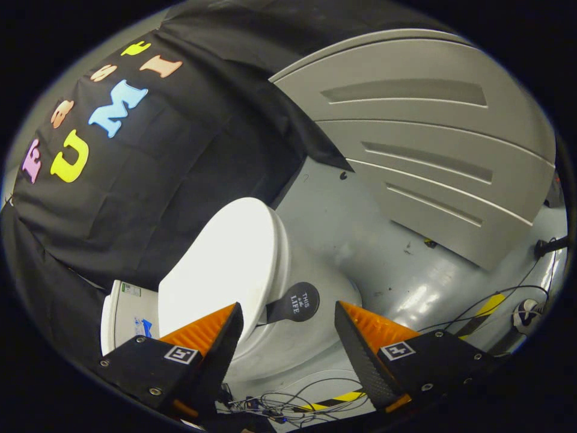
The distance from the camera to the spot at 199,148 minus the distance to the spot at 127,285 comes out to 518 mm.
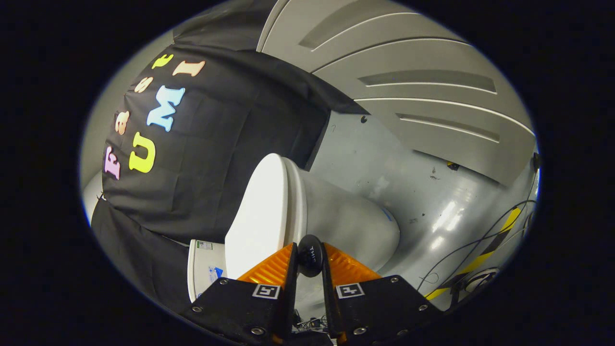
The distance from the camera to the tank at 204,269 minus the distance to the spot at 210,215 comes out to -644 mm.
